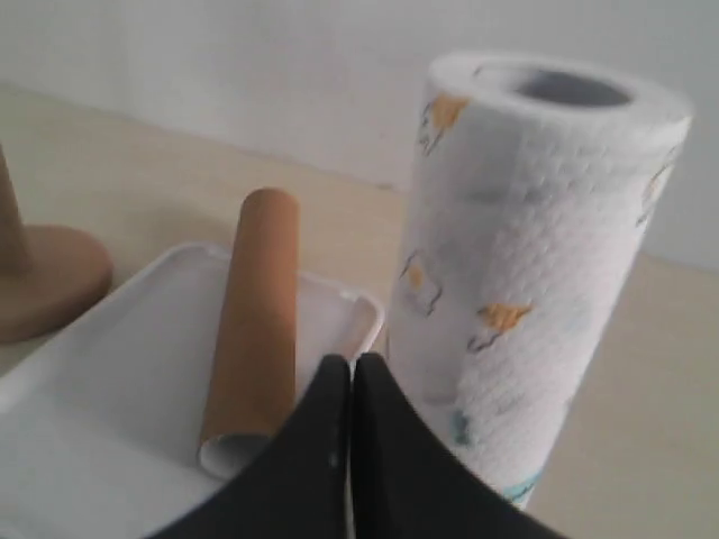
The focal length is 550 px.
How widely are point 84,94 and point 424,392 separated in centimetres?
71.2

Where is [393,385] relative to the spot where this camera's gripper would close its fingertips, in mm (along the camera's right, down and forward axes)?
(7, -6, -19)

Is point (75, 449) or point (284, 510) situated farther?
point (75, 449)

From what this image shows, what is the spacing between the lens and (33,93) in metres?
0.79

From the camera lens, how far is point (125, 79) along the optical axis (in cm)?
70.6

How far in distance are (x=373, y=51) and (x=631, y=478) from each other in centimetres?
42.7

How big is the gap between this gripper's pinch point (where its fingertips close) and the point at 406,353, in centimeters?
9.7

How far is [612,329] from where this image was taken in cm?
45.6

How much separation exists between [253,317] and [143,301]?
5.04 inches

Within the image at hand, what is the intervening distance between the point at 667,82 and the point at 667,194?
0.11 m

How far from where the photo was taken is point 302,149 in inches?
25.83

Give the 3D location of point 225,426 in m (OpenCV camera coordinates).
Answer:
(-0.069, 0.093, 0.287)

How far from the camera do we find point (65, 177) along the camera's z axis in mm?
590

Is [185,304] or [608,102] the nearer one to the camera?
[608,102]

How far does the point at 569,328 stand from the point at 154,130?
2.157 feet

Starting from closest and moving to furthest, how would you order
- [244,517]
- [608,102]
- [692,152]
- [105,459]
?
[244,517]
[608,102]
[105,459]
[692,152]

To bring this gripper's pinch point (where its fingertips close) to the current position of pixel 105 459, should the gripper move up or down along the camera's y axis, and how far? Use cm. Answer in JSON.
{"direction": "down", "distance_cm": 8.9}

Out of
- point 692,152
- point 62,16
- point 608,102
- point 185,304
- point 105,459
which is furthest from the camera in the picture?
point 62,16

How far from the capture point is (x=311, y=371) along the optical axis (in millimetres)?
383

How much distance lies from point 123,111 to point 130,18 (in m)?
0.13

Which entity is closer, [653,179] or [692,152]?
[653,179]

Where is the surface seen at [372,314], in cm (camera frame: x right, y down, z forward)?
(1.1, 5.5, 43.9)

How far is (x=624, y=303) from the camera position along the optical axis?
488mm

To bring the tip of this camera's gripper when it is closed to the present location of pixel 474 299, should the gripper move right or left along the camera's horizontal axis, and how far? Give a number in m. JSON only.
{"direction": "right", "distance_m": 0.039}

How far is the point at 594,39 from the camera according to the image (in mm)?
472

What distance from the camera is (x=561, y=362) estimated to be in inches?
7.55

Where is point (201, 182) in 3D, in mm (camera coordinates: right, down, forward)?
(-173, -70, 613)
